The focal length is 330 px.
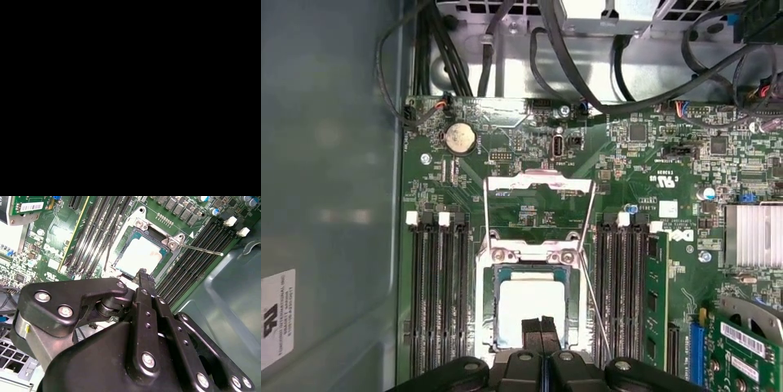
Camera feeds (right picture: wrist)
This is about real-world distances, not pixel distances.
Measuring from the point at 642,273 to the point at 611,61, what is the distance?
0.507 feet

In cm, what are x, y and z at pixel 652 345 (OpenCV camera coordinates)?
(8.4, 9.3, 20.5)

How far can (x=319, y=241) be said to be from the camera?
13.3cm

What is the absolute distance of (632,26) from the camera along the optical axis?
0.490 ft

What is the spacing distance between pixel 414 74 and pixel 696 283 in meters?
0.251

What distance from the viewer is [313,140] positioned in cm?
12.7

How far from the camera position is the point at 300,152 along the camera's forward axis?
0.393ft

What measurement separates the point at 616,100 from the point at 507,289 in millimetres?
155

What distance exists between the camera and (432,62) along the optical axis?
24.0 centimetres

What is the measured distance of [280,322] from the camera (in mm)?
110

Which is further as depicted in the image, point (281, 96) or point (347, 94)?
point (347, 94)

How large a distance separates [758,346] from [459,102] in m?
0.228

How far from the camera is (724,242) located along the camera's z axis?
0.225 metres

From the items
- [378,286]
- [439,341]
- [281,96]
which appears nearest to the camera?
[281,96]

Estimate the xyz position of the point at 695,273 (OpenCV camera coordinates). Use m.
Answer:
(0.122, 0.051, 0.224)

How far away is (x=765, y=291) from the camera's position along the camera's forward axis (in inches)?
8.84

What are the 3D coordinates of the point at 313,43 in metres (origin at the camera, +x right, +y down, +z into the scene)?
(-0.082, -0.062, 0.127)

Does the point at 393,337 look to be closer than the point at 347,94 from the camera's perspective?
No

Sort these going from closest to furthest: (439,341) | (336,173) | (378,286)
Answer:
(336,173) < (378,286) < (439,341)

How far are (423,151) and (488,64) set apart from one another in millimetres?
81

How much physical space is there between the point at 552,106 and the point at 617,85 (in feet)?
0.171

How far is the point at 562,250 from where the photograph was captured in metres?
0.217

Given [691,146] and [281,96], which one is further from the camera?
[691,146]
